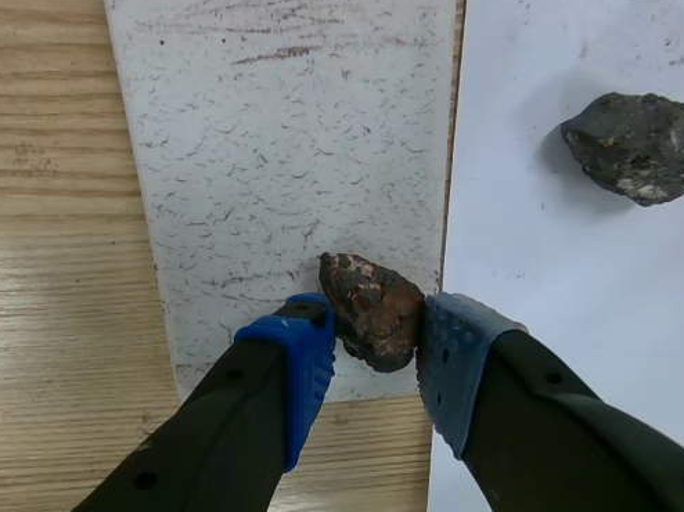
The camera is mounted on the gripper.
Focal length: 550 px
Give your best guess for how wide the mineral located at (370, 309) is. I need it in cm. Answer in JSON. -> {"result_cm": 2.1}
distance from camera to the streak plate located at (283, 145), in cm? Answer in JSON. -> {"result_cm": 10.4}
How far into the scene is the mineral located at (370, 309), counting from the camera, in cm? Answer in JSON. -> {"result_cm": 12.5}
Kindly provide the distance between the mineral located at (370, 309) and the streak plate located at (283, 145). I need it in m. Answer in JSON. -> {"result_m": 0.042}
